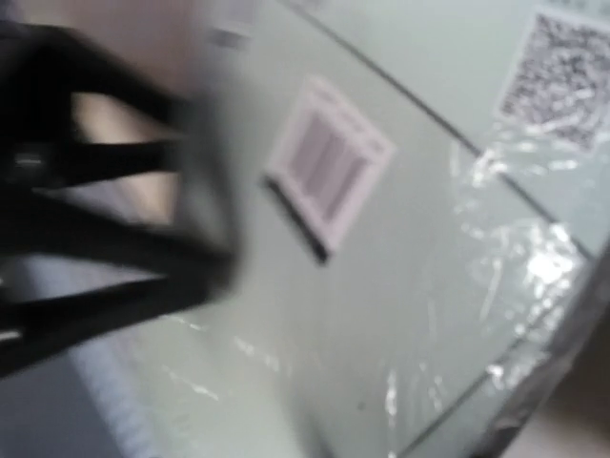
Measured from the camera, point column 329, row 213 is 11 centimeters away.
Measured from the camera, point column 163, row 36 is 22 centimeters away.
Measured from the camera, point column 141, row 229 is 12 centimeters away.
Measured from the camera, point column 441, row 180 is 9 centimeters away.
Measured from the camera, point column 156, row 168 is 20 centimeters away.
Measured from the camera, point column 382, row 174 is 10 centimeters away.
